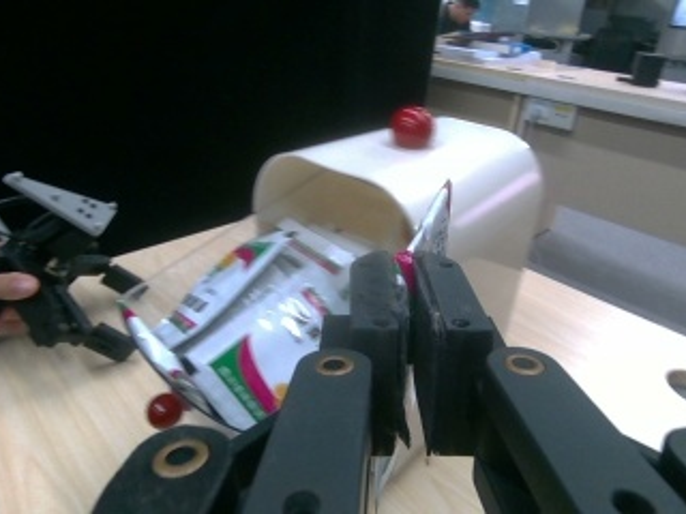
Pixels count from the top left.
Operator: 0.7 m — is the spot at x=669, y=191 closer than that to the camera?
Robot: no
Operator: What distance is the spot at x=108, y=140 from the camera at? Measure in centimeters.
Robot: 82.3 cm
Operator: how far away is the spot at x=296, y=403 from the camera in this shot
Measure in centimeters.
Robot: 6.2 cm
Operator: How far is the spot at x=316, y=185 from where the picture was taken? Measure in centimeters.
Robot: 31.8 cm
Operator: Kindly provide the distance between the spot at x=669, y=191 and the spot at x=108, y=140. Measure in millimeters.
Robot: 1478 mm
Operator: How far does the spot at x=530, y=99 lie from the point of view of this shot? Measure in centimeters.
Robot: 152.1 cm
